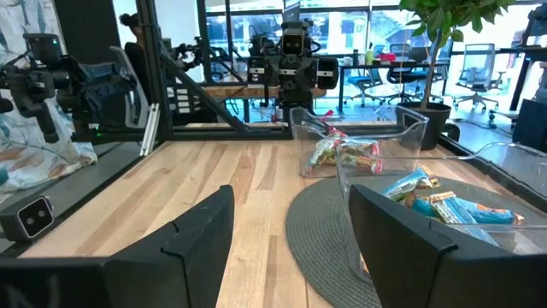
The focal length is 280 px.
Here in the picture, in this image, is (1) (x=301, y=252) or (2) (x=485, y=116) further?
(2) (x=485, y=116)

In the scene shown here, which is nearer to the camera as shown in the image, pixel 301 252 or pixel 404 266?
pixel 404 266

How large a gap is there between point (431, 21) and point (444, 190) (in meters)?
0.340

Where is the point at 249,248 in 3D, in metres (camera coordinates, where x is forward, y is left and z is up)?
(0.358, 0.030, -0.122)

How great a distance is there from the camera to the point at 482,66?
4176 millimetres

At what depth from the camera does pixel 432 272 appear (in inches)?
2.41

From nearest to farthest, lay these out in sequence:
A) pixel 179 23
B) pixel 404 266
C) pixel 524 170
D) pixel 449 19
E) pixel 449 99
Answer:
pixel 404 266 < pixel 524 170 < pixel 449 19 < pixel 179 23 < pixel 449 99

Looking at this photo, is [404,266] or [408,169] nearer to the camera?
[404,266]

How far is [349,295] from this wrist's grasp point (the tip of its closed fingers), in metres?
0.228

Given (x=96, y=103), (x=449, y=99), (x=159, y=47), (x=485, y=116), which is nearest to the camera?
(x=159, y=47)

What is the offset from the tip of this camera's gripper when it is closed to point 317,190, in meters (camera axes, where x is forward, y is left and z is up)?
(0.384, -0.069, -0.046)

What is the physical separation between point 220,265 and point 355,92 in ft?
14.989

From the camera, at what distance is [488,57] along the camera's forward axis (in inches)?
161.81

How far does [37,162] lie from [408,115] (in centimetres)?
324.8

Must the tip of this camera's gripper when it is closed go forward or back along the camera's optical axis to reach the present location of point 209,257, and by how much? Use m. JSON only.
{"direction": "back", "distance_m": 0.034}

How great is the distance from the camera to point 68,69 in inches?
28.08

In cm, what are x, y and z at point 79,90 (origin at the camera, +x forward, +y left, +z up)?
(73.5, 51.4, 17.0)

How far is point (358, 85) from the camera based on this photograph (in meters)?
4.276

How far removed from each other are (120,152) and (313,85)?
52.0cm

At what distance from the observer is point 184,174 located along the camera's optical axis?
578 mm

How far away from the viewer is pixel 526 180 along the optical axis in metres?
0.459

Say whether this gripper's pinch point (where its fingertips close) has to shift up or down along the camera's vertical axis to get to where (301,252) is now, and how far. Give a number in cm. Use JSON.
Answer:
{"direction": "down", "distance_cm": 10.5}

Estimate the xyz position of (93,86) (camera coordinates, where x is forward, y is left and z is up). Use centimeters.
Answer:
(77.3, 50.2, 18.8)

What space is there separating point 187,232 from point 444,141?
76.4cm

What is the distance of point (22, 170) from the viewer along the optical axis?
8.403 ft

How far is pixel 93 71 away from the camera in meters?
0.772

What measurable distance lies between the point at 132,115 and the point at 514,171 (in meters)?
0.922
